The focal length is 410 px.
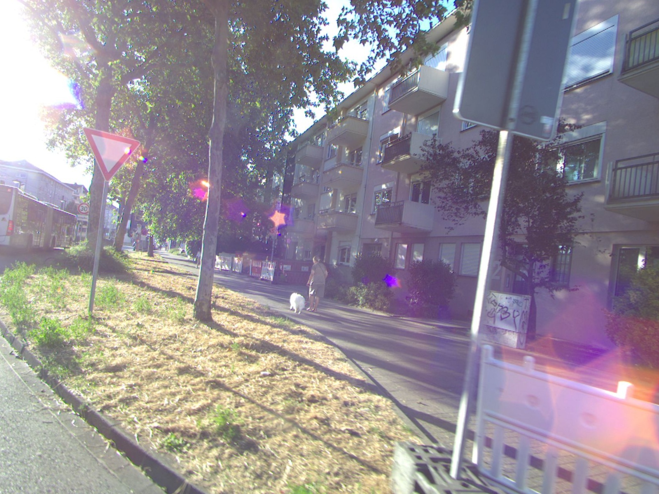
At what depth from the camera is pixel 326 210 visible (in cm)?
2920

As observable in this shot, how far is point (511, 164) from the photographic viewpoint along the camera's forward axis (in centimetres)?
222

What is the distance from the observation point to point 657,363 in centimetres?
711

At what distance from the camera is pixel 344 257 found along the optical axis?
92.5ft

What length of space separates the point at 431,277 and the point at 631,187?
6.19m

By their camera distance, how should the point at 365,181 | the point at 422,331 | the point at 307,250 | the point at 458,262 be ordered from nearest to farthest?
the point at 422,331, the point at 458,262, the point at 365,181, the point at 307,250

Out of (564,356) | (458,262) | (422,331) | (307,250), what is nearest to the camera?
(564,356)

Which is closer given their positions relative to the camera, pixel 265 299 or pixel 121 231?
pixel 265 299

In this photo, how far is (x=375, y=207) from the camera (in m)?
23.1

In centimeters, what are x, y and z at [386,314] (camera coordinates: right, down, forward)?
(179, 206, 1296)

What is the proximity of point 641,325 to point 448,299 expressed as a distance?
867 cm

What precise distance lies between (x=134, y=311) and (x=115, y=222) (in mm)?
19349

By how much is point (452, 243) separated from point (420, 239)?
82.7 inches

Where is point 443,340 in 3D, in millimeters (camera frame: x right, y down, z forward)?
(2481, 1963, 8920)

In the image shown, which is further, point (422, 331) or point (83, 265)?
point (83, 265)

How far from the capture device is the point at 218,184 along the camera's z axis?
6.88 m

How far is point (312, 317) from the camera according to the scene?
34.0 ft

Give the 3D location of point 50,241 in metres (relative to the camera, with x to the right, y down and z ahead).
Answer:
(-18.08, -0.32, 25.73)

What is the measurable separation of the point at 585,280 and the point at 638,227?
5.82ft

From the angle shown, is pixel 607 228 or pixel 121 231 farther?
pixel 121 231

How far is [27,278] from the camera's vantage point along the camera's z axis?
1047 centimetres

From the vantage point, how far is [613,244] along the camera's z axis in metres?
10.5

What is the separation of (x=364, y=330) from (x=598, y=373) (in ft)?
14.4
